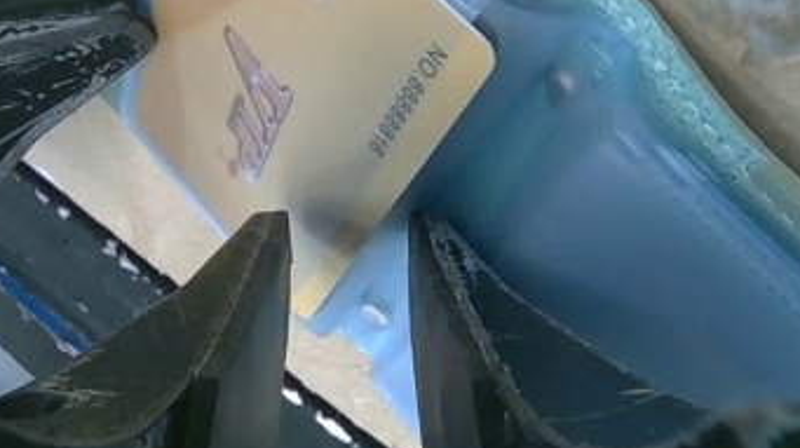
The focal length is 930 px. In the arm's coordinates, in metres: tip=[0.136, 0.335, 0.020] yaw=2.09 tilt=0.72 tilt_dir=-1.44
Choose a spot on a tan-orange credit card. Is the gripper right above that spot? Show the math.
Tan-orange credit card: at (306, 73)
Spot straight below the gripper: (348, 230)
Gap right in the image ~ -0.007 m
Gap up in the image ~ 0.027 m
Image right, in the arm's axes = (cos(yaw), sin(yaw)) = (cos(2.09), sin(2.09)) = (-0.496, 0.868)
Image up, in the arm's axes = (-sin(yaw), cos(yaw)) = (-0.868, -0.496)
Move = gap right * image right + gap up * image up = -0.007 * (-0.496, 0.868) + 0.027 * (-0.868, -0.496) = (-0.020, -0.019) m
New position = tip + move = (0.136, 0.335) + (-0.020, -0.019) = (0.116, 0.316) m
Length of the move = sqrt((-0.020)**2 + (-0.019)**2) = 0.028 m
Lined up (within 0.02 m)? 0.028 >= 0.02, so no
